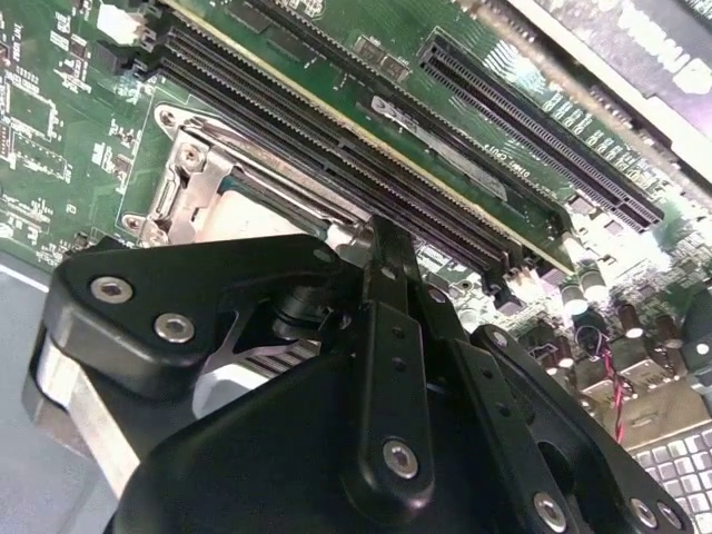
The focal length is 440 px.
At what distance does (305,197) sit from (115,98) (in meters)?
0.073

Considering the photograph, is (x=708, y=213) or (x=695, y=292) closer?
(x=708, y=213)

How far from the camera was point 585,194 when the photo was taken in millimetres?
134

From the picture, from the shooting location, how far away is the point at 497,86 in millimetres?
120

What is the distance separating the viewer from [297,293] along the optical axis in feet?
0.366

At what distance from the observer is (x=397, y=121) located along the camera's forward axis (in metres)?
0.119

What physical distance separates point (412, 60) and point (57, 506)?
20.8 centimetres

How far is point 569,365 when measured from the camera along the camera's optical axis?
0.184 meters

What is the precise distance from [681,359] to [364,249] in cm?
13.3

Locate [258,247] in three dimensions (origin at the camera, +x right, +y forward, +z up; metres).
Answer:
(-0.023, 0.108, 0.004)

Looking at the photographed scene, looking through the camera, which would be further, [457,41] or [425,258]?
[425,258]

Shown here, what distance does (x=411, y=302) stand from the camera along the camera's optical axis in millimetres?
124

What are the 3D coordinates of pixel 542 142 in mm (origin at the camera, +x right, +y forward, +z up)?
(54, 127, 35)

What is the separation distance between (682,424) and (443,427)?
0.434ft

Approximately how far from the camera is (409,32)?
0.401 ft

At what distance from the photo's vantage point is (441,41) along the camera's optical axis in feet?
0.378

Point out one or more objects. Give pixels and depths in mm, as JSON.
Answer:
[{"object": "cpu", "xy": [240, 215], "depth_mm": 164}]

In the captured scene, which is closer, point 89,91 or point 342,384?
point 342,384
